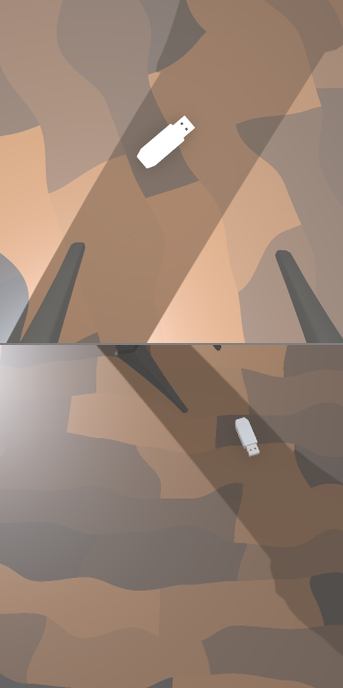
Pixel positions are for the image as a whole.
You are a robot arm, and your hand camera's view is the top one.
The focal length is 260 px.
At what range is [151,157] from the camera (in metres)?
0.192

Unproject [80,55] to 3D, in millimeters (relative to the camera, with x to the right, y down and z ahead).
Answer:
(-69, -88, 198)

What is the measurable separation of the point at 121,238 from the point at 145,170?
5.4cm

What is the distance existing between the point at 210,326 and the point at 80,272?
106 mm

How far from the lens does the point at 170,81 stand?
0.667ft

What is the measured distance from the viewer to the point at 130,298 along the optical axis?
197mm

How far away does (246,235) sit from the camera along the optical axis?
0.206m

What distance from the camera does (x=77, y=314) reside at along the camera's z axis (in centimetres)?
19.3

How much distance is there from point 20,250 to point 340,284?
0.245 m

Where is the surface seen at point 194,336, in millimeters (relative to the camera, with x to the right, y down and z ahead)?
(17, 124, 201)

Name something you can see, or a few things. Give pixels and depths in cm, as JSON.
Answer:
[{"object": "plug", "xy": [165, 142], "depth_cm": 19.4}]

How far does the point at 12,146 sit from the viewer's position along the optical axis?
192 millimetres

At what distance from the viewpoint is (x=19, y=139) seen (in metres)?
0.192

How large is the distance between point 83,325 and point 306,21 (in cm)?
29.0

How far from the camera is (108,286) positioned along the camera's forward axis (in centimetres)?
19.6
